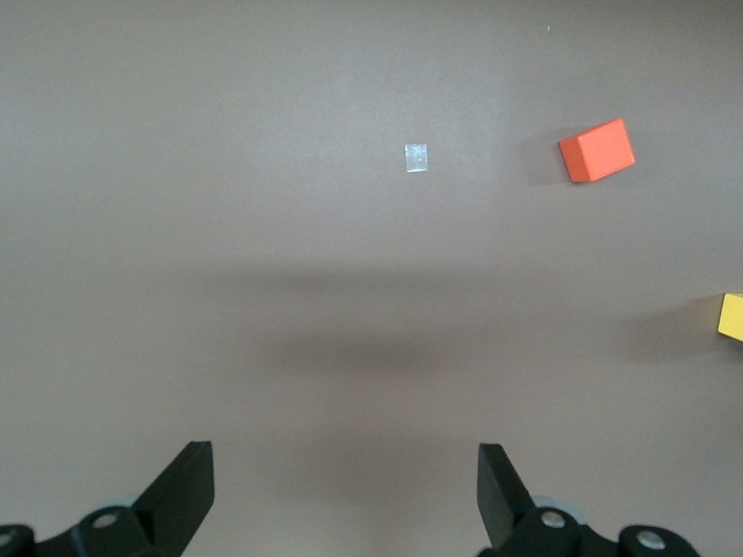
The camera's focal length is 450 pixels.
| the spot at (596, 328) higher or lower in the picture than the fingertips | higher |
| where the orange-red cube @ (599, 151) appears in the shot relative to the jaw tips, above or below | above |
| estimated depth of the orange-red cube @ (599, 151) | 47 cm |
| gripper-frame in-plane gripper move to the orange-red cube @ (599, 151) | 24 cm to the right; 17 cm up |
